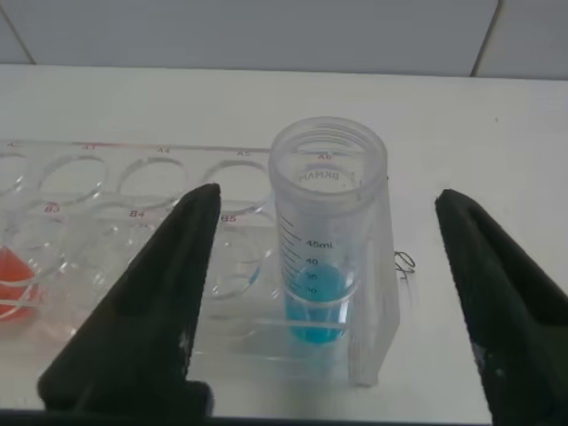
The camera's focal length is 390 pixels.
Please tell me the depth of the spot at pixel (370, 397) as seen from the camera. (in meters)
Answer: 0.173 m
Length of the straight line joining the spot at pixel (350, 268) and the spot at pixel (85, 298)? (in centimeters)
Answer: 13.7 cm
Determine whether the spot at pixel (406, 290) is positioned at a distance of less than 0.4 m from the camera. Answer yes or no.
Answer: yes
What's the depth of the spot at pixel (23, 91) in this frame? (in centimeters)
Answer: 34.1 cm
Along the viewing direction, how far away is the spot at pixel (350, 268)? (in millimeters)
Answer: 121 mm
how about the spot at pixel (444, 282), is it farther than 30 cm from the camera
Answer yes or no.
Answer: no
